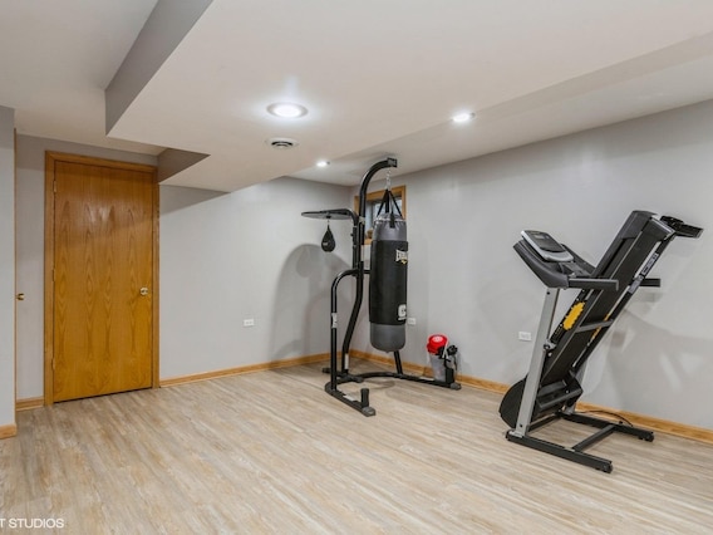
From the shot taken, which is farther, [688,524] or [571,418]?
[571,418]

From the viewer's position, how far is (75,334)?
13.6 ft

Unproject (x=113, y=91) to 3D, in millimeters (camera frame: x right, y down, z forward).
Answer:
(-1552, -1127, 2738)

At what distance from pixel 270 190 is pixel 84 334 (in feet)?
8.54

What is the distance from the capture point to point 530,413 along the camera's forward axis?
3113 millimetres

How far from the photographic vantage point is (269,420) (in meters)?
3.62

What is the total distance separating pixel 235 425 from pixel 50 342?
2.00m

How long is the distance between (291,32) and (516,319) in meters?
3.56

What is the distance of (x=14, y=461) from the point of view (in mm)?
2805

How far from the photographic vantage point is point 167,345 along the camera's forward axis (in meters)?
4.66

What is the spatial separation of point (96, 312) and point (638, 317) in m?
4.96

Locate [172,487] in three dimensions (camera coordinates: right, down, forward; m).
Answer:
(-1.07, 1.29, 2.50)

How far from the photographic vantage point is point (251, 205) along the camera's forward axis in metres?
5.30

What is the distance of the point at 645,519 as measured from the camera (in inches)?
85.4

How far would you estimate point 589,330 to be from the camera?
3.15 m

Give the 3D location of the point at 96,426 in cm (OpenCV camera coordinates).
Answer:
(-210, 128, 346)

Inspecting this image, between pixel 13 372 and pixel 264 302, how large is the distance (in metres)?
2.63

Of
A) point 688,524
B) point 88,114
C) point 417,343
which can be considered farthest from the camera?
point 417,343

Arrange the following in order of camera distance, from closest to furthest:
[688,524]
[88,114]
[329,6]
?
[329,6]
[688,524]
[88,114]

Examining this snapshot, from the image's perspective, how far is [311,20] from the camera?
1.57 meters

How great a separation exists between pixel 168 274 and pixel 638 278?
4.40 m

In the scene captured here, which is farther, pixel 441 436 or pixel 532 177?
pixel 532 177

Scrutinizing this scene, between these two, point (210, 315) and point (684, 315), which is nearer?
point (684, 315)
